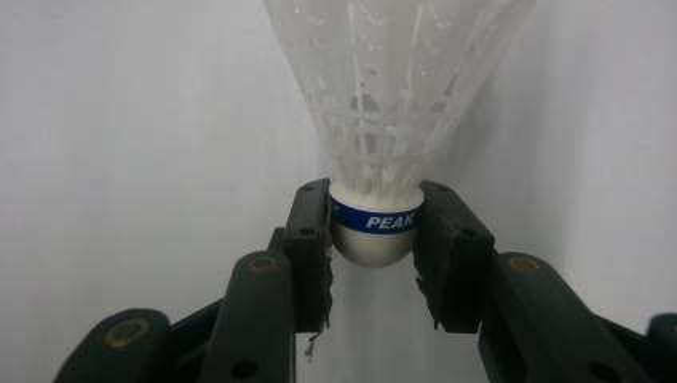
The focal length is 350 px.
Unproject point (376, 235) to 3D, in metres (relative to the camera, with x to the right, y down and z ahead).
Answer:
(0.008, 0.010, 0.077)

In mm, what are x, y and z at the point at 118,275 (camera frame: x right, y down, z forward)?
(-84, 32, 132)

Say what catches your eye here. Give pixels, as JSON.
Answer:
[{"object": "blue band reading PEAK", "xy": [376, 217]}]

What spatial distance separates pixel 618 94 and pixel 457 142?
0.213ft

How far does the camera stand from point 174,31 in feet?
0.406

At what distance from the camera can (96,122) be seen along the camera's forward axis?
126 mm

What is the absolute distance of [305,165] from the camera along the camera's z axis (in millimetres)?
130

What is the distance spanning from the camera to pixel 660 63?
131mm

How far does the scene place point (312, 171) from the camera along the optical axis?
13.1cm

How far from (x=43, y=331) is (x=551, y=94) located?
215 millimetres

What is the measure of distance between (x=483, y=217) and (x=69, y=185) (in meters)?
0.157

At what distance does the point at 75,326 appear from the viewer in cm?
13.4

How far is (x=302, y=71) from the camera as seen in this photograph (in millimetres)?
63

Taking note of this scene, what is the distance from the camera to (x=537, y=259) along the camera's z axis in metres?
0.070

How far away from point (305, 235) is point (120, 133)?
97 millimetres
